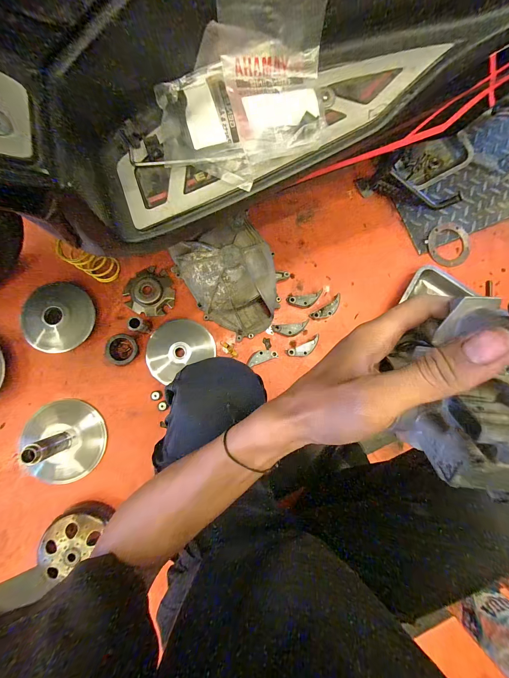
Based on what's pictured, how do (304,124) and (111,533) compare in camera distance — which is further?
(304,124)

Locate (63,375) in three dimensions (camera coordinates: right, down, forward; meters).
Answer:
(-0.458, 0.088, 0.595)

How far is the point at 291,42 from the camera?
25.2 cm

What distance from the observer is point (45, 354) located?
1.921 feet

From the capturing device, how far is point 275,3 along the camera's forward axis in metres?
0.229

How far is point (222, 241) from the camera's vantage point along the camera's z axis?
544 mm

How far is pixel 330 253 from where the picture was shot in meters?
0.652

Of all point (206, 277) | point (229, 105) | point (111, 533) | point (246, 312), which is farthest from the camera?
point (246, 312)

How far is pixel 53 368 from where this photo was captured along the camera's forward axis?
1.938 feet

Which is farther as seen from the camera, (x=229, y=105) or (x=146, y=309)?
(x=146, y=309)

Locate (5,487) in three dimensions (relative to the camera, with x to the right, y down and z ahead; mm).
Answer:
(-580, 348, 580)

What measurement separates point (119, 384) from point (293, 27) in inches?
25.64

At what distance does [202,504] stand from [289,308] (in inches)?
19.44

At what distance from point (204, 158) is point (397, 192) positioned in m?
0.625

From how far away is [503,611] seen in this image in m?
0.378

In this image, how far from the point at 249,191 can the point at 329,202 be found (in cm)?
48.3

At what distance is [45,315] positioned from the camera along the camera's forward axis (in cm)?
56.4

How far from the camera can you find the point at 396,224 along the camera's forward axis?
66.6cm

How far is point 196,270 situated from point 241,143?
32.1cm

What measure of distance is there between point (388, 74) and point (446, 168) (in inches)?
22.67

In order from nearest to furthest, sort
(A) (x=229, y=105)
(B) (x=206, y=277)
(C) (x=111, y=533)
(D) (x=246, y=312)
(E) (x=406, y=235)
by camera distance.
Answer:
1. (C) (x=111, y=533)
2. (A) (x=229, y=105)
3. (B) (x=206, y=277)
4. (D) (x=246, y=312)
5. (E) (x=406, y=235)

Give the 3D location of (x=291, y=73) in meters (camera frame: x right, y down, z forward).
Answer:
(0.039, -0.283, 0.265)

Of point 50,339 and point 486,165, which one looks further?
point 486,165
